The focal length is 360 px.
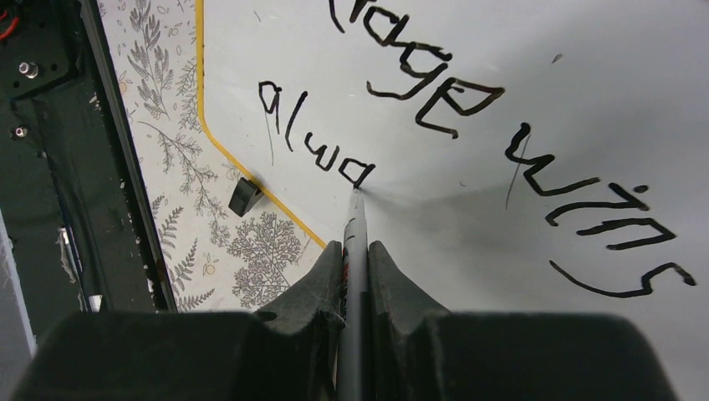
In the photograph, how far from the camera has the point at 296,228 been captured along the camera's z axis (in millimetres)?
281

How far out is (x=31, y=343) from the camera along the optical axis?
1.023 feet

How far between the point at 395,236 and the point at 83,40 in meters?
0.329

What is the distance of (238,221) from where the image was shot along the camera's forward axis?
0.945 feet

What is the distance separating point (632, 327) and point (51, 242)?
0.403m

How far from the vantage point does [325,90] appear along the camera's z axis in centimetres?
16.9

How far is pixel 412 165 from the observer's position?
0.162 meters

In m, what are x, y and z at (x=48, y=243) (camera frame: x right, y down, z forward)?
(-0.269, 0.034, 0.311)

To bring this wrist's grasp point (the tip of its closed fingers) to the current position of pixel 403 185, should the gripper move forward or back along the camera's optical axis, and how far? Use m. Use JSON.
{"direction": "forward", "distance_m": 0.023}

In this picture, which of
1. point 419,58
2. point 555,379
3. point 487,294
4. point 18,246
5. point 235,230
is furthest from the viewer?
point 18,246

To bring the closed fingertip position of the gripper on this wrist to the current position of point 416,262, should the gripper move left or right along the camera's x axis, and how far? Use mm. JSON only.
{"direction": "right", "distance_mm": 33}

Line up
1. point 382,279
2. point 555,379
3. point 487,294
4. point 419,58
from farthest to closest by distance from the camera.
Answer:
point 487,294, point 419,58, point 382,279, point 555,379

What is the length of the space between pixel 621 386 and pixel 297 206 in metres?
0.223

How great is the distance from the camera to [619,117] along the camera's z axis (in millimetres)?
105

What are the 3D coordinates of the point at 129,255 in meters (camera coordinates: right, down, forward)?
(-0.193, 0.043, 0.302)

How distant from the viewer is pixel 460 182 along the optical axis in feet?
0.496

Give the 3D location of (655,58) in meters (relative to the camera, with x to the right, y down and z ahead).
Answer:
(0.078, -0.038, 0.093)

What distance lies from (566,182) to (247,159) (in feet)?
0.644

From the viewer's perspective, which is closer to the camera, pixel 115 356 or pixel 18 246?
pixel 115 356

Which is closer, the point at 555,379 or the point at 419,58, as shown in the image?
the point at 555,379

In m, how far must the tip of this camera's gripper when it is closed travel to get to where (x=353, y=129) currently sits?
0.059

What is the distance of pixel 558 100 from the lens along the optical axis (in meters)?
0.112

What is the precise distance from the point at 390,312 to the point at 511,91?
0.086 meters

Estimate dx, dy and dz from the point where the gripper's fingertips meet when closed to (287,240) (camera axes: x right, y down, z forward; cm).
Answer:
(-5.4, 0.9, 13.2)

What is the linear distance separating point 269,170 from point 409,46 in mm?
138

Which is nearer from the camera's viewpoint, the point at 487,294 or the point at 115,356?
the point at 115,356

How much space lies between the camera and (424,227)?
17.9 cm
